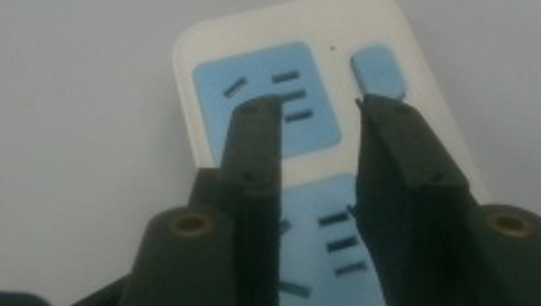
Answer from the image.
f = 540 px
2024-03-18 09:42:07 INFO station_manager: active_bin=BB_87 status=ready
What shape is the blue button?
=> A rounded rectangle
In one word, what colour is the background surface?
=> Grey
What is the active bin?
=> BB_87
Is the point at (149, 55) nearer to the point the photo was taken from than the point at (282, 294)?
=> nope
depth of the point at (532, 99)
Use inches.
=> approx. 7.3 inches
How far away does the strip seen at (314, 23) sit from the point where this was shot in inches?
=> approx. 6.3 inches
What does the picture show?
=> A dark two-fingered gripper is over a white power strip with blue socket panels and a blue button, on a plain pale surface.
